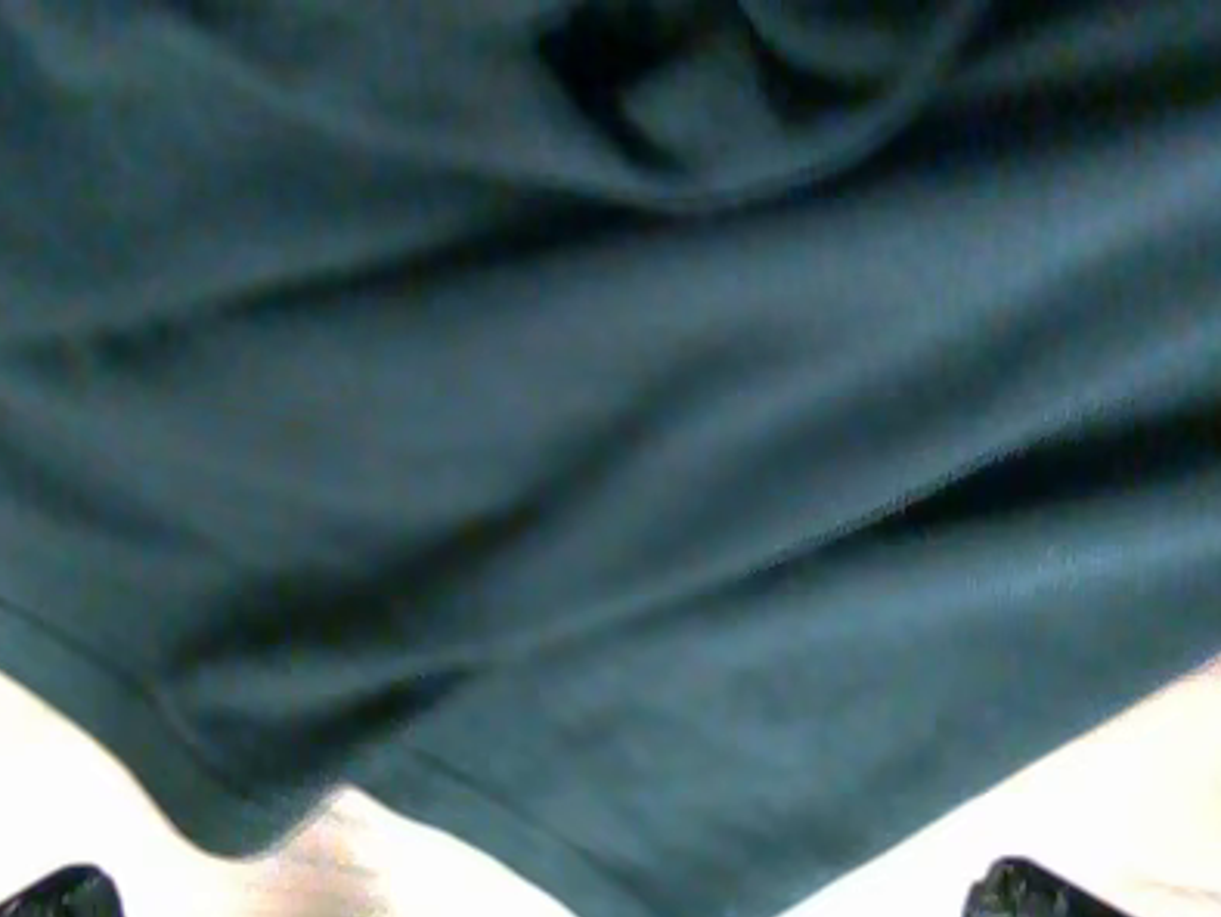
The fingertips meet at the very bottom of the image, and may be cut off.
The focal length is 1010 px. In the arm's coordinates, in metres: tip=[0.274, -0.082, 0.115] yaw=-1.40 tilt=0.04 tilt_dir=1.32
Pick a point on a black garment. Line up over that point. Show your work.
Black garment: pixel (590, 419)
Going straight down, the gripper lands at: (569, 465)
Gap right in the image ~ 0.004 m
Gap up in the image ~ 0.010 m
Image right, in the arm's axes = (cos(yaw), sin(yaw)) = (cos(-1.40), sin(-1.40)) = (0.170, -0.985)
Image up, in the arm's axes = (-sin(yaw), cos(yaw)) = (0.985, 0.170)
Move = gap right * image right + gap up * image up = 0.004 * (0.170, -0.985) + 0.010 * (0.985, 0.170) = (0.011, -0.002) m
New position = tip + move = (0.274, -0.082) + (0.011, -0.002) = (0.285, -0.084) m
Distance to move = sqrt(0.011**2 + (-0.002)**2) = 0.011 m
Lined up already (within 0.02 m)? 0.011 < 0.02, so yes
